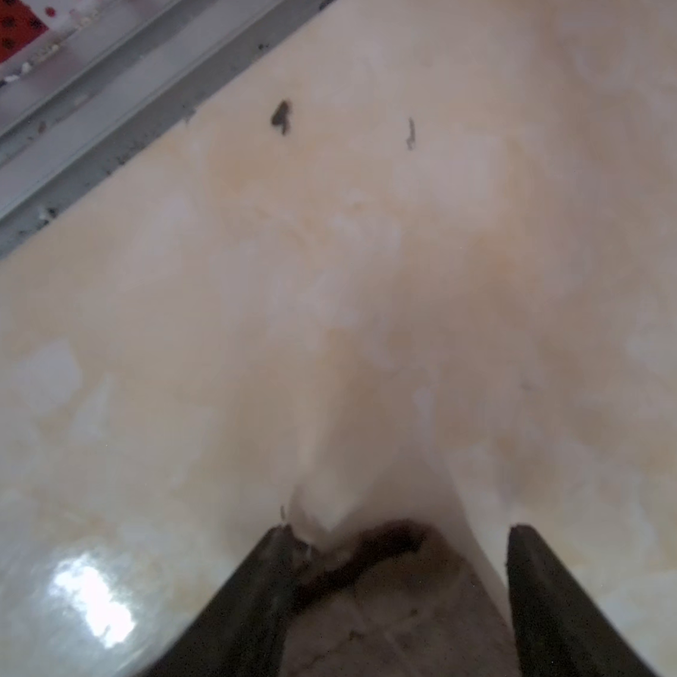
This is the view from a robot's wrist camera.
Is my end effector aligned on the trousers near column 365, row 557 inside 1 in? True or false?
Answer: True
